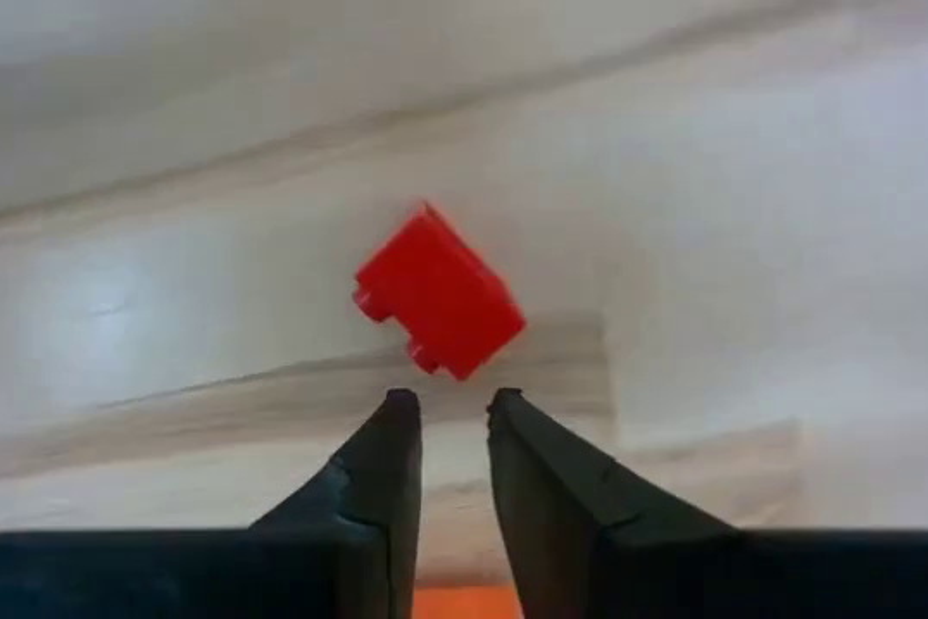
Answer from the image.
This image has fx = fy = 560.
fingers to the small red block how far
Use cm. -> 2.2 centimetres
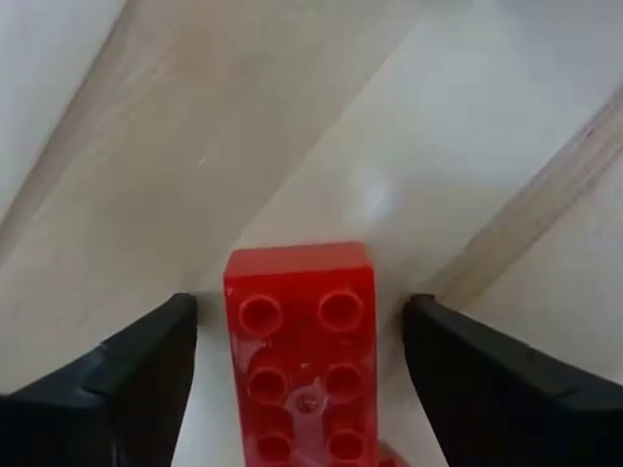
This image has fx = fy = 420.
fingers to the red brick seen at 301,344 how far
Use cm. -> 2.2 centimetres
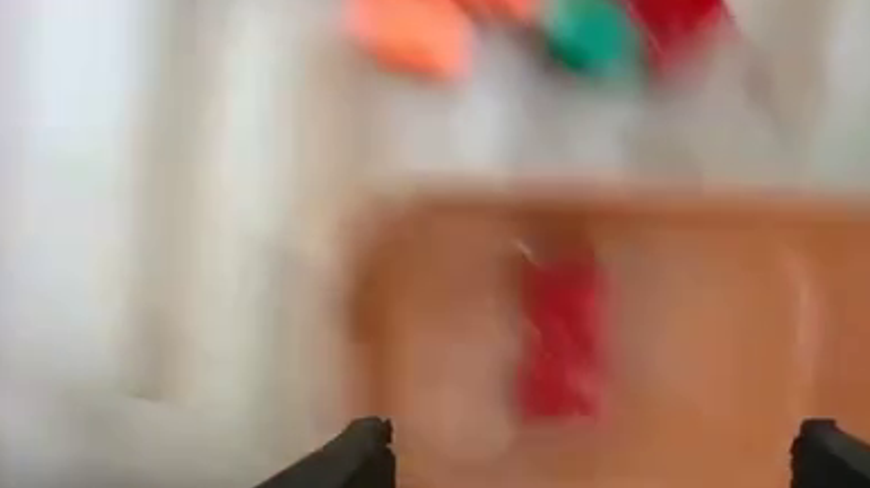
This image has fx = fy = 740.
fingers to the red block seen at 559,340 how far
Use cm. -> 18.2 centimetres
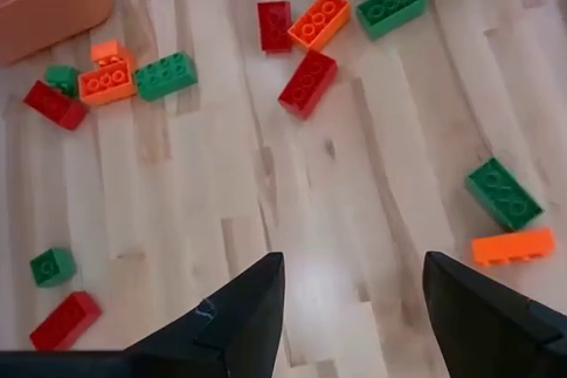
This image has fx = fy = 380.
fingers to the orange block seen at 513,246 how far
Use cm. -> 24.8 centimetres
